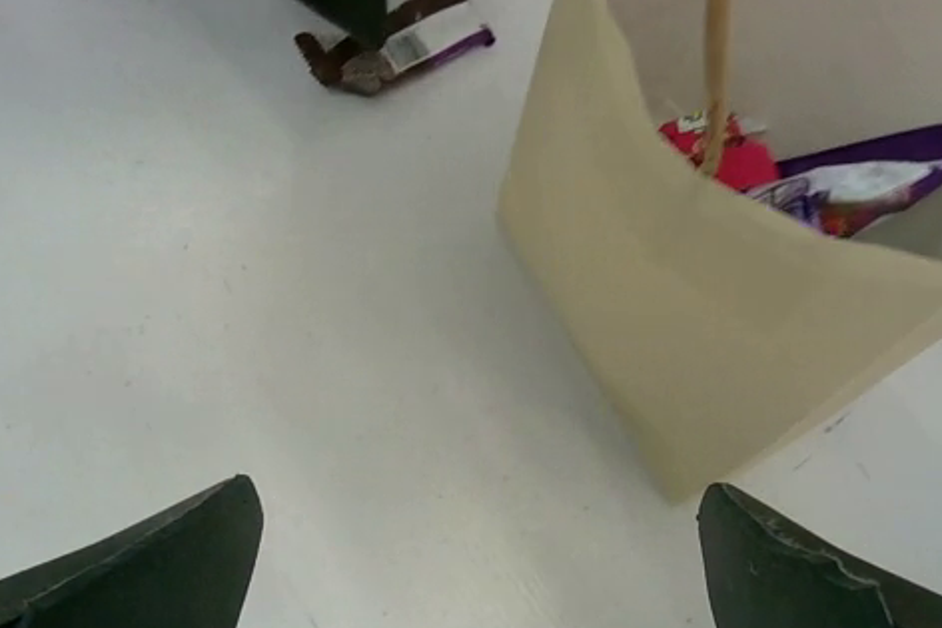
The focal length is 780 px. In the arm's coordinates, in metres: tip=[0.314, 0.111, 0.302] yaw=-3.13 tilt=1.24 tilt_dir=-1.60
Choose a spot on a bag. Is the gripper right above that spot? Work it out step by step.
Bag: at (725, 323)
Spot straight below the gripper: (442, 625)
Offset right in the picture ≈ 0.094 m
Offset up in the picture ≈ 0.091 m
Picture right, in the arm's axes = (cos(yaw), sin(yaw)) = (cos(-3.13), sin(-3.13)) = (-1.000, -0.012)
Picture up, in the arm's axes = (-sin(yaw), cos(yaw)) = (0.012, -1.000)
Move = offset right × picture right + offset up × picture up = 0.094 × (-1.000, -0.012) + 0.091 × (0.012, -1.000) = (-0.093, -0.092) m
Target = tip + move = (0.314, 0.111) + (-0.093, -0.092) = (0.221, 0.019) m
Length of the move = √((-0.093)² + (-0.092)²) = 0.131 m
Lined up (within 0.02 m)? 0.131 ≥ 0.02, so no
